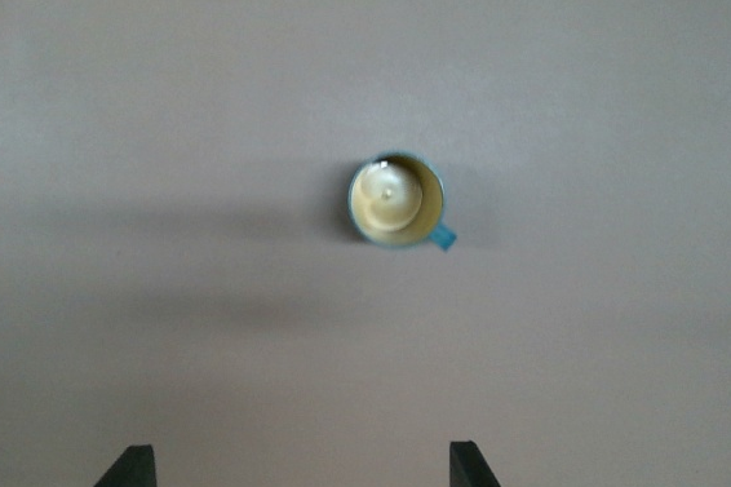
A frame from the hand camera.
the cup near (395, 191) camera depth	51 centimeters
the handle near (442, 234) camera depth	49 centimeters
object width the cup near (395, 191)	9 centimeters
